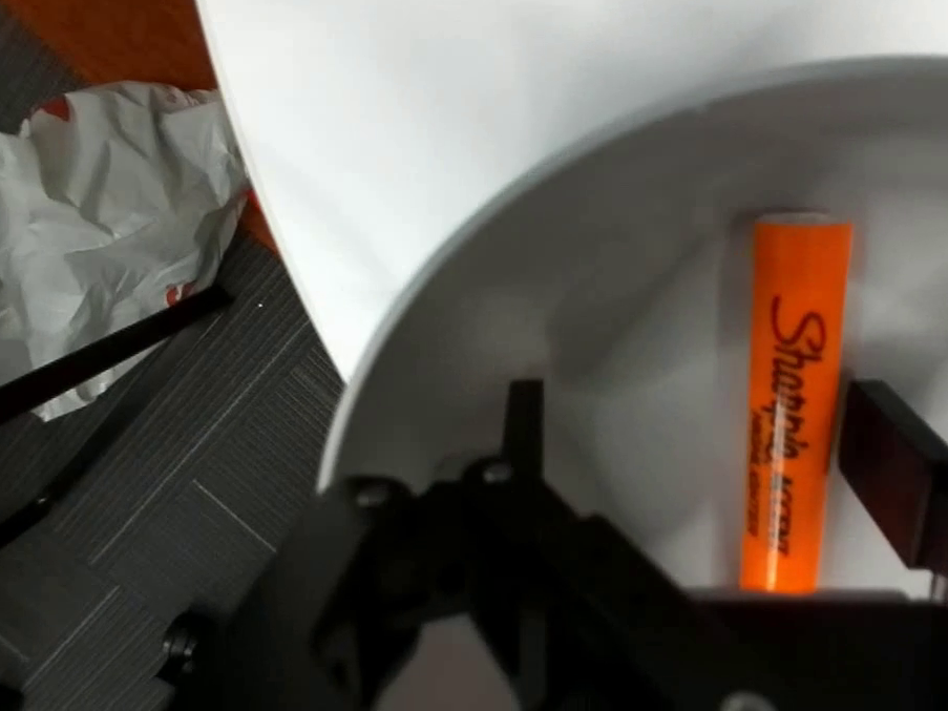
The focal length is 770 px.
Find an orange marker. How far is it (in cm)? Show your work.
Position in the image: (797, 375)
Opposite edges: (749, 403), (837, 409)
Size in pixels = √((837 - 749)² + (409 - 403)²) = 88 px
Real size ≈ 1.8 cm
Depth = focal length · real size / size in pixels = 770 · 1.8 / 88 = 15.8 cm
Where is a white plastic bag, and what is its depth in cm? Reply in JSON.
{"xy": [103, 228], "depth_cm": 73.2}
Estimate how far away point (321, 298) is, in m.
0.19
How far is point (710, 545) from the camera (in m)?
0.19
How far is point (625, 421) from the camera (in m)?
0.18
